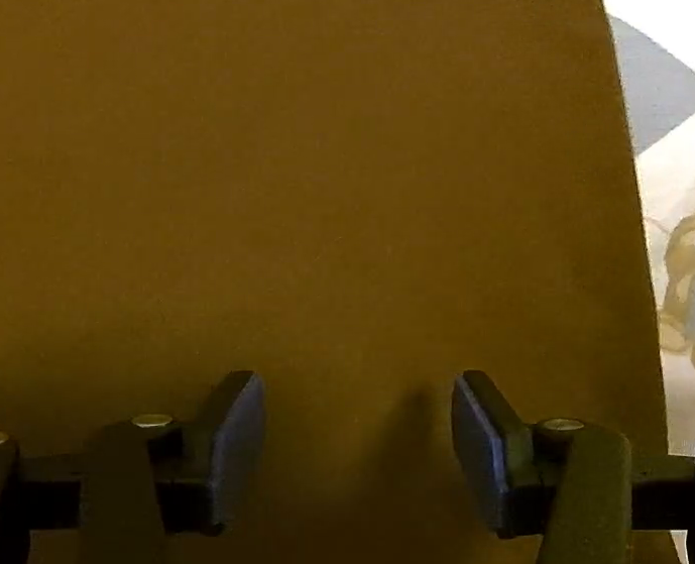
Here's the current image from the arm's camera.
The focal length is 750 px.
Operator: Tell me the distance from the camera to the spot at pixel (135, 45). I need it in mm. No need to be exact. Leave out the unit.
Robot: 187
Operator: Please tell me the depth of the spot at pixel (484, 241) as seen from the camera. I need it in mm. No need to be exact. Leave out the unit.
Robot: 206
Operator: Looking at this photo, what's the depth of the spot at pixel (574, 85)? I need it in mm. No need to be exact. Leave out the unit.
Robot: 230
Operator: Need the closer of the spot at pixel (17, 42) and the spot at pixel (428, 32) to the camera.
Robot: spot at pixel (17, 42)
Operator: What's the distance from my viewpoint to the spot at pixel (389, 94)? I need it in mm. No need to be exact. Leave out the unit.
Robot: 206
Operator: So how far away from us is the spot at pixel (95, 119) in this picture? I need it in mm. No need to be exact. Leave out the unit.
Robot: 181
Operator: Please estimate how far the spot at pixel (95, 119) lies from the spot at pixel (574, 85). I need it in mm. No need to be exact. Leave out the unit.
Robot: 146
